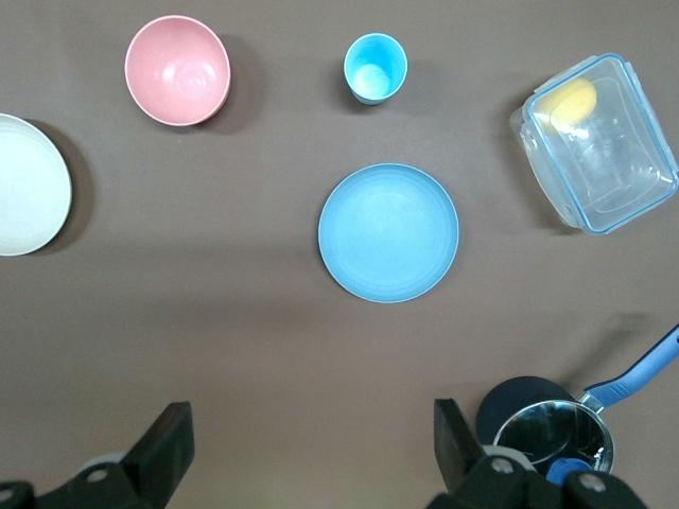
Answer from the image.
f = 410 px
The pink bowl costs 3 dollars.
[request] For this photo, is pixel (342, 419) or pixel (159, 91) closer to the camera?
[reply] I'd say pixel (159, 91).
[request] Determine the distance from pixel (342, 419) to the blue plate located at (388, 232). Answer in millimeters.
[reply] It's about 303 mm.
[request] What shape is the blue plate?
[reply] Round
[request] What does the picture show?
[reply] A pink bowl, a blue cup, a blue plate, a white dish, a clear lidded container with something yellow in it and a blue-handled pot are spread out, with dark gripper parts at the bottom edge.
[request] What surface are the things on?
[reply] A plain grey-brown surface
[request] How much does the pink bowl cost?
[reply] The pink bowl costs 3 dollars.
